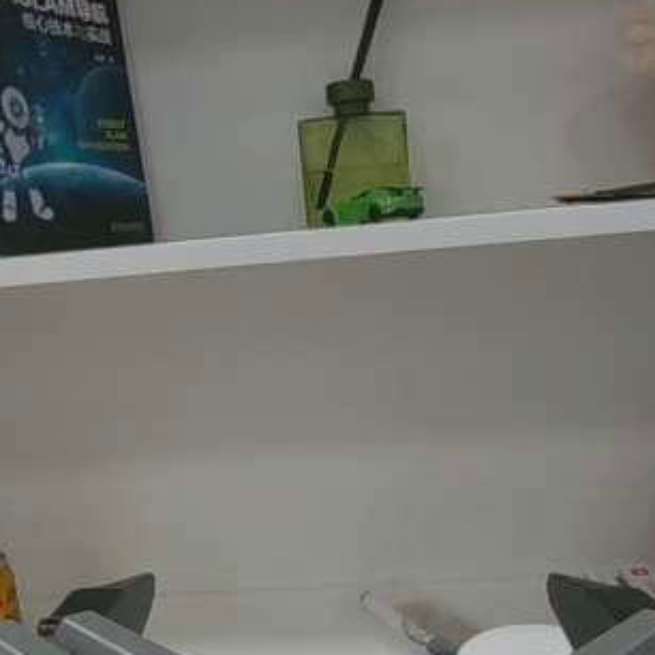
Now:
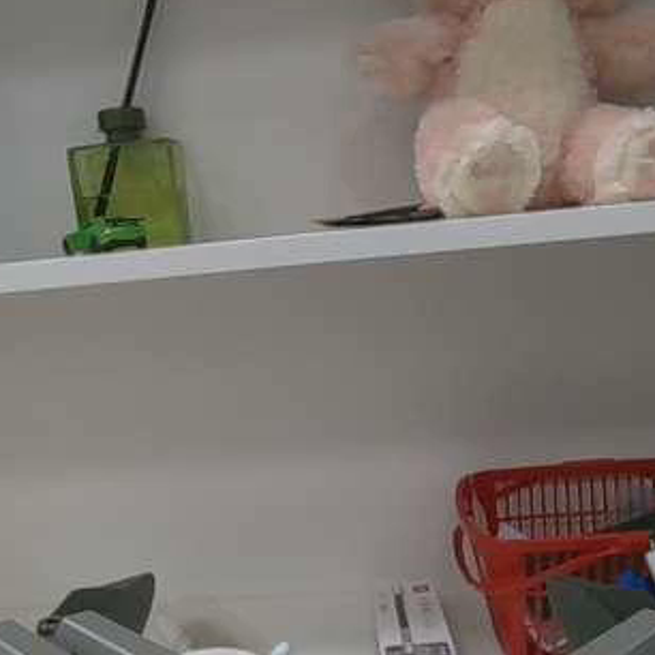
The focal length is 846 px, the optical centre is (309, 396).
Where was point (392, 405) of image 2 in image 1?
[608, 386]
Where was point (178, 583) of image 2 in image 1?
[384, 565]
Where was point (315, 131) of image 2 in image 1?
[544, 107]
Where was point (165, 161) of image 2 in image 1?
[391, 135]
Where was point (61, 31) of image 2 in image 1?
[285, 2]
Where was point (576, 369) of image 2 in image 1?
out of view
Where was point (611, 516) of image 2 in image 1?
out of view
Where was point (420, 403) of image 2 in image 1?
[636, 384]
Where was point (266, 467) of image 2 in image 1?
[473, 449]
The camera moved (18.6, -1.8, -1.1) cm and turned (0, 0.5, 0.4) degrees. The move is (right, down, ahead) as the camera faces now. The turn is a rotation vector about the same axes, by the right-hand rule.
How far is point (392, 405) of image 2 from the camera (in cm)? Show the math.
Match in image 1: (608, 386)
Lens distortion: small
Without the rotation = (608, 386) rotated by (0, -0.5, -0.4) degrees = (600, 384)
Parallax in x = 600 − 392 = 208 px
Pixels from centre = 600 − 309 = 291 px
Depth = (focal length × move right − pixels from centre × move ahead) ÷ parallax = (846 × 18.6 − 291 × (-1.1)) ÷ 208 = (15735.6 − (-320.1)) ÷ 208 = 16055.7 ÷ 208 = 77.2 cm
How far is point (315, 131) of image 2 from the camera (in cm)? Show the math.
Match in image 1: (544, 107)
Lens distortion: small
Without the rotation = (544, 107) rotated by (0, -0.5, -0.4) degrees = (534, 106)
Parallax in x = 534 − 315 = 219 px
Pixels from centre = 534 − 309 = 225 px
Depth = (focal length × move right − pixels from centre × move ahead) ÷ parallax = (846 × 18.6 − 225 × (-1.1)) ÷ 219 = (15735.6 − (-247.5)) ÷ 219 = 15983.1 ÷ 219 = 73.0 cm
